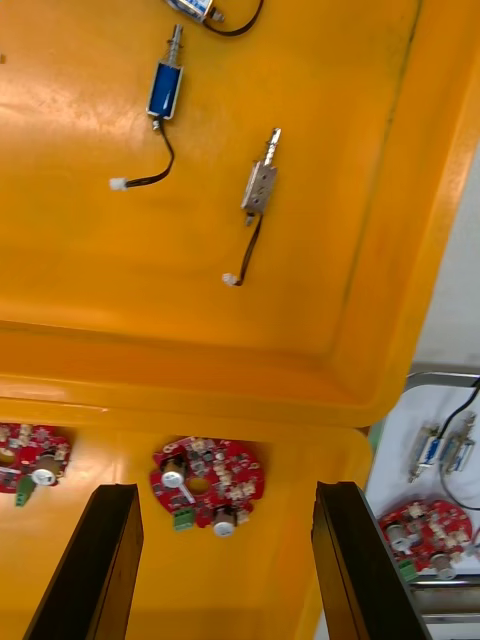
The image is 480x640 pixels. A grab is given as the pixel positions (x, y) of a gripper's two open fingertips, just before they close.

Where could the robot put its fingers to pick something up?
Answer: [[233, 168], [285, 187]]

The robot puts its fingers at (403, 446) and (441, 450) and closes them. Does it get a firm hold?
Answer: Yes

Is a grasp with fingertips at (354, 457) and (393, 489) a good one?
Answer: No

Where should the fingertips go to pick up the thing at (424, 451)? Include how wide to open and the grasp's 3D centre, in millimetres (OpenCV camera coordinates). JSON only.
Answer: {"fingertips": [[402, 446], [437, 458]], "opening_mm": 39, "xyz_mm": [165, 124, 339]}

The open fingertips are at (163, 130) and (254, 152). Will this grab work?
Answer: No

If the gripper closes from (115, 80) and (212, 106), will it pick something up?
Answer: Yes

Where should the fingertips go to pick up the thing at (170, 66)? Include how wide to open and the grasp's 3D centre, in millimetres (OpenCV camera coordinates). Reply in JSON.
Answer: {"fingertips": [[137, 72], [197, 90]], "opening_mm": 37, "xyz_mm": [-38, -137, 234]}

